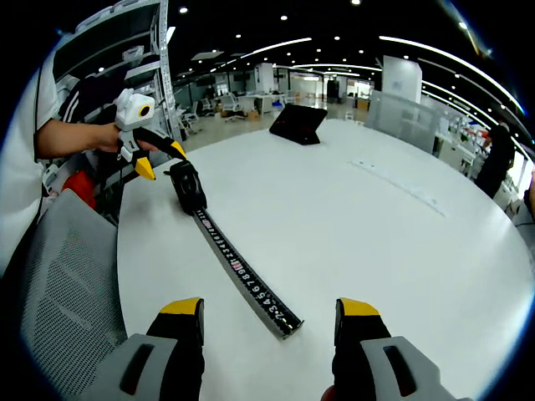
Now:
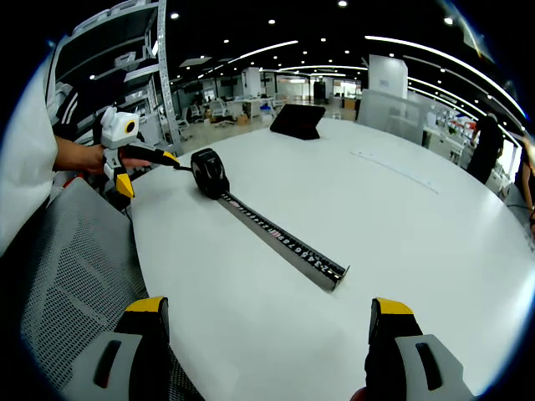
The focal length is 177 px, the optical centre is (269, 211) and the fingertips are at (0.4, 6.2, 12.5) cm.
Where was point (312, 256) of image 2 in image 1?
[269, 298]
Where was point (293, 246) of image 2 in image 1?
[252, 284]
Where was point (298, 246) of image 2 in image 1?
[258, 284]
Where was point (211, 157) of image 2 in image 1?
[185, 173]
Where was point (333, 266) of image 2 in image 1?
[288, 315]
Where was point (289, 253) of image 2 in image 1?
[246, 291]
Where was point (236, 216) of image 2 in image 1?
[205, 238]
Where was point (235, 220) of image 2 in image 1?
[204, 243]
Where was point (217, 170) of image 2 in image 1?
[191, 186]
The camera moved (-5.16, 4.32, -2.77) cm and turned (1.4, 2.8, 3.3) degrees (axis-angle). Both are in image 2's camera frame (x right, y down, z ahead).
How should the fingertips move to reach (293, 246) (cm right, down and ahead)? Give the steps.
Match in image 1: (252, 284)
Lens distortion: small
With the camera's turn undone = (252, 284) rotated by (-1.4, -2.8, -3.3) degrees = (247, 291)
Parallax in x = 247 - 293 = -46 px
Pixels from centre = 247 - 269 = -22 px
Depth = (focal length * move right - pixels from centre * move ahead) / parallax = (177 * (-5.16) - (-22) * (-2.77)) / (-46) = (-913.32 - 60.94) / (-46) = -974.26 / (-46) = 21.2 cm
Right of the camera = (x - centre x) * depth / focal length = (293 - 269) * 21.2 / 177 = 2.9 cm
Down from the camera = (y - centre y) * depth / focal length = (246 - 211) * 21.2 / 177 = 4.2 cm
From the fingertips = (right, down, depth) - fingertips = (2.9, 4.2, 21.2) - (0.4, 6.2, 12.5) = (2.5, -2.0, 8.7) cm
Is that point where the fingertips would close? no
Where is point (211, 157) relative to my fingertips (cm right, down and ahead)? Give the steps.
Match in image 1: (185, 173)
Lens distortion: too large to triangulate
Depth by eye: about 28.6 cm
Right of the camera: about -10.2 cm
Down from the camera: about -9.5 cm
From the fingertips = (right, down, depth) - fingertips = (-10.2, -9.5, 28.6) - (0.4, 6.2, 12.5) = (-10.6, -15.7, 16.1) cm
Is that point where the fingertips would close? no
